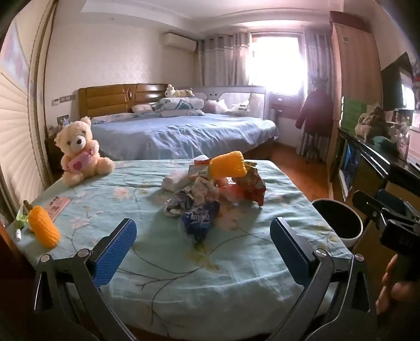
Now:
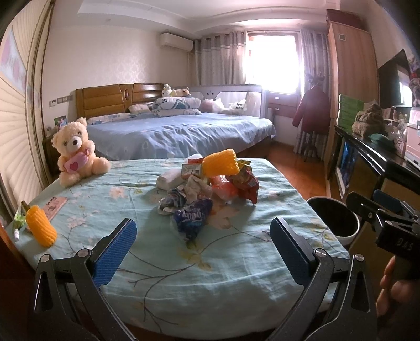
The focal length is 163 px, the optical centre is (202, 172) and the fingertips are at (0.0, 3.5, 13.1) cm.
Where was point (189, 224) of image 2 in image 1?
[197, 226]
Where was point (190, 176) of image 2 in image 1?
[198, 178]
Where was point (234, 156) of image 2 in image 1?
[241, 158]
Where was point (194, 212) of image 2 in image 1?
[202, 214]
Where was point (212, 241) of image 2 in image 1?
[220, 243]
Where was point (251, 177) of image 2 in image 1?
[258, 179]
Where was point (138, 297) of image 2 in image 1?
[145, 300]
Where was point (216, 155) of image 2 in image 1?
[223, 156]
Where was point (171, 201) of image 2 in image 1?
[177, 202]
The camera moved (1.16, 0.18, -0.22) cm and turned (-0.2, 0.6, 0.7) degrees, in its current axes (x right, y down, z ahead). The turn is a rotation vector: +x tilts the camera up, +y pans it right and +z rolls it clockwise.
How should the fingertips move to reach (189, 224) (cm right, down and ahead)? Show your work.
Same point in image 1: (197, 226)
Lens distortion: small
Without the rotation = (197, 226) rotated by (0.2, -0.6, -0.7) degrees = (196, 225)
Shift in x = 196 - 189 = 7 px, too small to triangulate
Estimated depth ≈ 24.7 cm
Right of the camera ≈ -2.1 cm
Down from the camera ≈ 8.3 cm
From the fingertips = (right, down, depth) - fingertips = (-2.1, 8.3, 24.7) - (0.0, 3.5, 13.1) = (-2.1, 4.8, 11.6) cm
Would the fingertips close on that exact spot? no
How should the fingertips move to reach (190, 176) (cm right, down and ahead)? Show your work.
Same point in image 1: (198, 178)
Lens distortion: small
Without the rotation = (198, 178) rotated by (0.2, -0.6, -0.7) degrees = (196, 177)
Shift in x = 196 - 190 = 6 px, too small to triangulate
Estimated depth ≈ 34.3 cm
Right of the camera = (x - centre x) · depth / focal length = (190 - 202) · 34.3 / 163 = -2.5 cm
Down from the camera = (y - centre y) · depth / focal length = (176 - 172) · 34.3 / 163 = 0.8 cm
From the fingertips = (right, down, depth) - fingertips = (-2.5, 0.8, 34.3) - (0.0, 3.5, 13.1) = (-2.5, -2.7, 21.2) cm
Would the fingertips close on that exact spot? no
